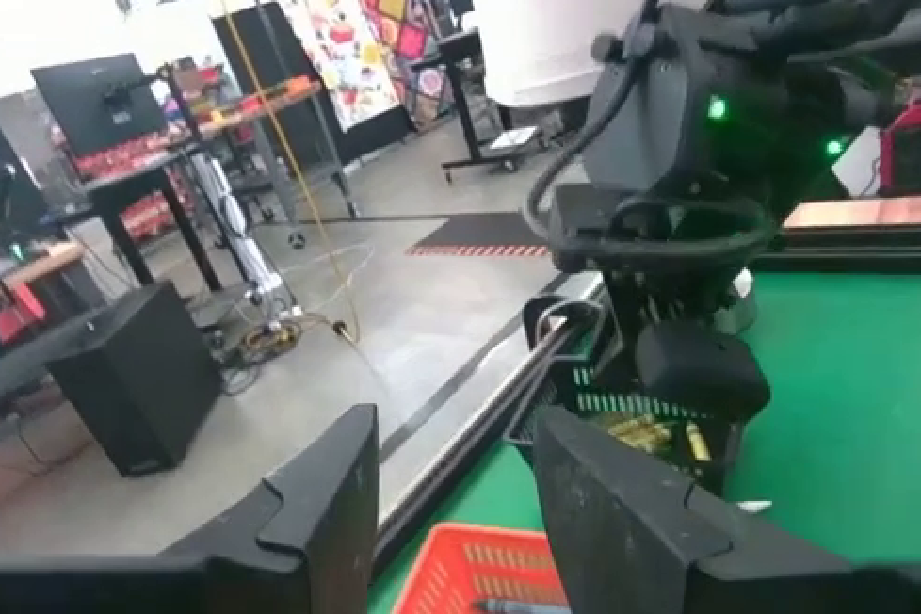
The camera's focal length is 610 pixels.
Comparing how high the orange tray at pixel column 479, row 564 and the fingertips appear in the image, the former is lower.
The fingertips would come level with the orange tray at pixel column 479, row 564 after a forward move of 212 mm.
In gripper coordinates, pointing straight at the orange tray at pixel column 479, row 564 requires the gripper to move down.
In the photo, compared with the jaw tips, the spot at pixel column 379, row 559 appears lower.
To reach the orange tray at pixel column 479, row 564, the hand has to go right.
